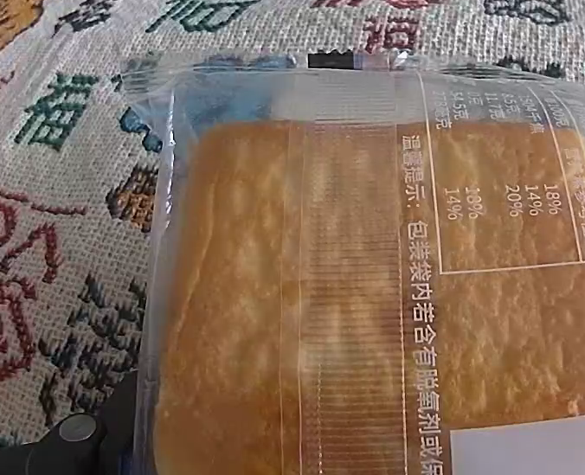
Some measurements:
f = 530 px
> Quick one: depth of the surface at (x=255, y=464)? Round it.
7 centimeters
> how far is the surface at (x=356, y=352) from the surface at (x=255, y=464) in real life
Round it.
2 centimeters
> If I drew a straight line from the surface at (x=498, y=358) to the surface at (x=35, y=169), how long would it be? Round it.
16 centimeters
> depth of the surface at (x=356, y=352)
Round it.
8 centimeters
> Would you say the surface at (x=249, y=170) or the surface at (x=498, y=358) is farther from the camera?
the surface at (x=249, y=170)
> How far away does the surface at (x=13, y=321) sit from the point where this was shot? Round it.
14 centimeters
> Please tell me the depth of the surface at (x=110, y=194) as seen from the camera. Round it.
15 centimeters
